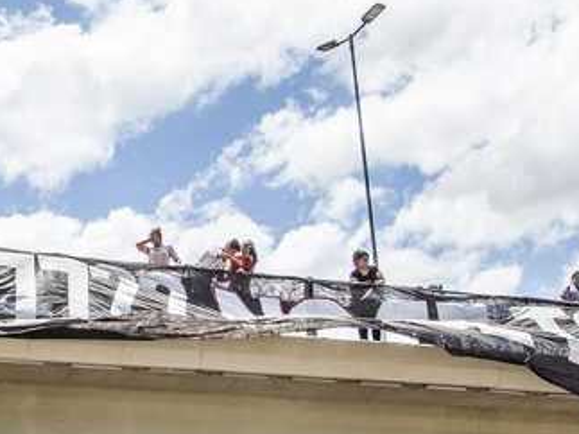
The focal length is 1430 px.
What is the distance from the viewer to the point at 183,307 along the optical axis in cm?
1366

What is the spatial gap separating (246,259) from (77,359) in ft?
14.3

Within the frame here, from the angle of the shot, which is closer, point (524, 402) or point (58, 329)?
point (58, 329)

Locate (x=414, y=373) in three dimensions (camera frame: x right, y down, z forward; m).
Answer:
(1.30, 1.63, 14.96)

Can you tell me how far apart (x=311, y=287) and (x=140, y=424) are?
222 centimetres

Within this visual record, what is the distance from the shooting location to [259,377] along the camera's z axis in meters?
14.7

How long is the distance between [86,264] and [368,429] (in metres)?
3.90

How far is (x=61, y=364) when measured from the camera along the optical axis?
13.5 m

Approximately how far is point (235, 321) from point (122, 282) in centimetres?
115

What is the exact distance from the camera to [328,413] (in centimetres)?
1524

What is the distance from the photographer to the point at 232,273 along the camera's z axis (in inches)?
556

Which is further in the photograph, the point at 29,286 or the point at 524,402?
the point at 524,402

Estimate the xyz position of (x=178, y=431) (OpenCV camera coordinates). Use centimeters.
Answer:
(-113, 218, 1444)

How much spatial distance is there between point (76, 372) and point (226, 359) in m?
1.48

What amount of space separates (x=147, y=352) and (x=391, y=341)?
2.73 metres

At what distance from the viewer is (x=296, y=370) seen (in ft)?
47.0

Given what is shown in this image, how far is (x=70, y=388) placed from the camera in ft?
45.7

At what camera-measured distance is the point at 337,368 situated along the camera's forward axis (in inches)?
573

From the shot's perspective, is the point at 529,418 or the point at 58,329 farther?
the point at 529,418

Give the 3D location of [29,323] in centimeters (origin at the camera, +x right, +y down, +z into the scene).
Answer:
(-232, 95, 1259)

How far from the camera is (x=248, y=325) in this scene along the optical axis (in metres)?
13.6
